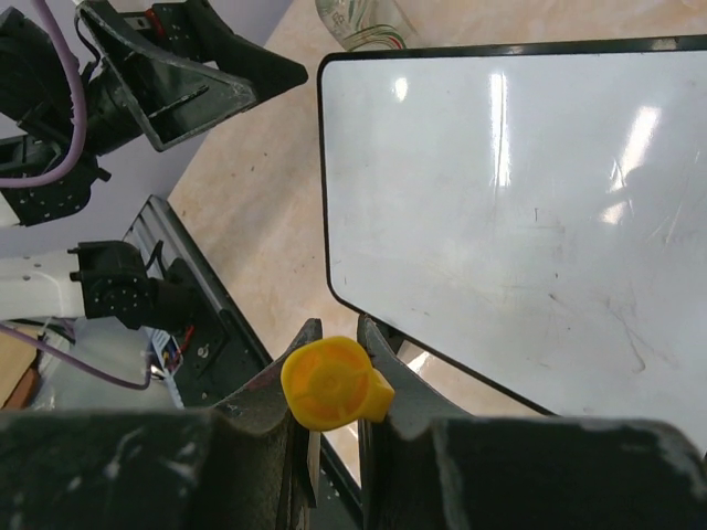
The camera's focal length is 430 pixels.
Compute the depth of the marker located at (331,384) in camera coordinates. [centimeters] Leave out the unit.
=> 7.8
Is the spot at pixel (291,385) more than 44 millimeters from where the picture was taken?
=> Yes
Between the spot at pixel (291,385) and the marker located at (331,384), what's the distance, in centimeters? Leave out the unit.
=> 0.7
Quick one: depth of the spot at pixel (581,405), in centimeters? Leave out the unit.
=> 25.0
